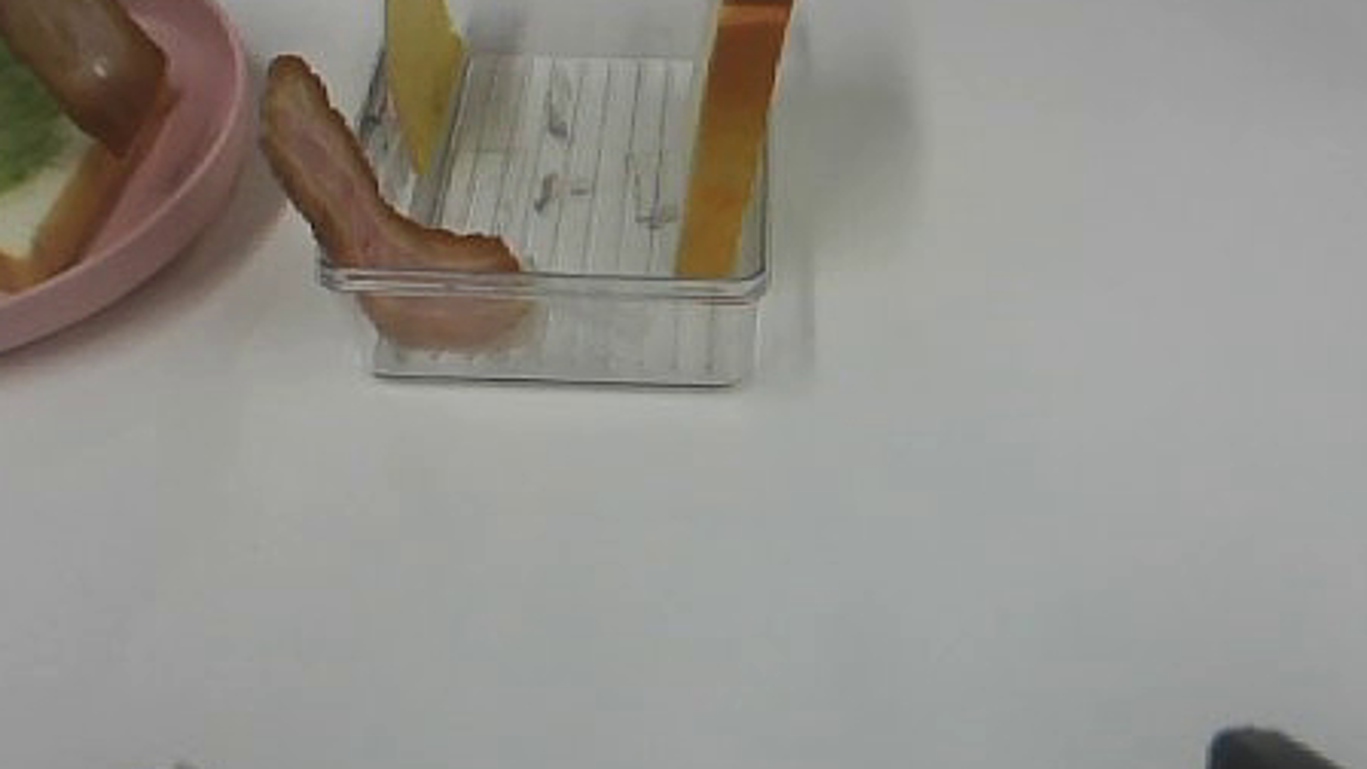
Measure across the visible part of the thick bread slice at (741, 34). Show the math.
Actual size ≈ 2.2 cm
Edges: (708, 27), (782, 43)
Apparent size = √((782 − 708)² + (43 − 27)²) = 76 px
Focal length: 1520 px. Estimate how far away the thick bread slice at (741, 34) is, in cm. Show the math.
Depth = focal length × actual size / apparent size = 1520 × 2.2 / 76 = 44.0 cm
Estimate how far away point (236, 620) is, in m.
0.42
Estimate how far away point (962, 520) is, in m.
0.44
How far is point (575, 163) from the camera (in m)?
0.55
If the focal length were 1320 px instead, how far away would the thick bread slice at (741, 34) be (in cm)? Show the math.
Depth = focal length × actual size / apparent size = 1320 × 2.2 / 76 = 38.2 cm
